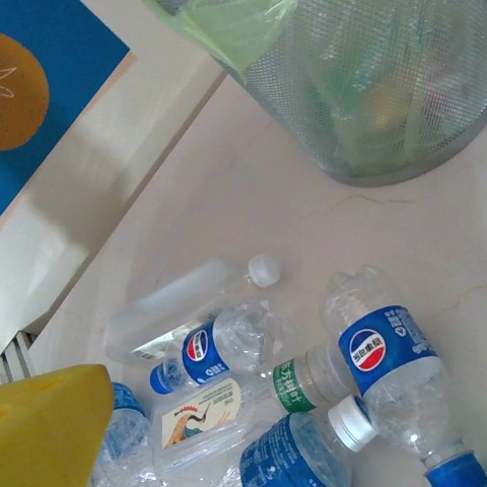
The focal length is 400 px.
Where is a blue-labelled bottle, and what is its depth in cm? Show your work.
Pixel: (397, 367)
Edge pixels: (365, 402), (442, 364)
Apparent size = √((442 - 365)² + (402 - 364)²) = 86 px
True size ≈ 5.4 cm
Depth = focal length × true size / apparent size = 400 × 5.4 / 86 = 25.1 cm
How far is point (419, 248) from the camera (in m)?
0.337
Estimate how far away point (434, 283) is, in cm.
31.5
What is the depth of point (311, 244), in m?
0.405
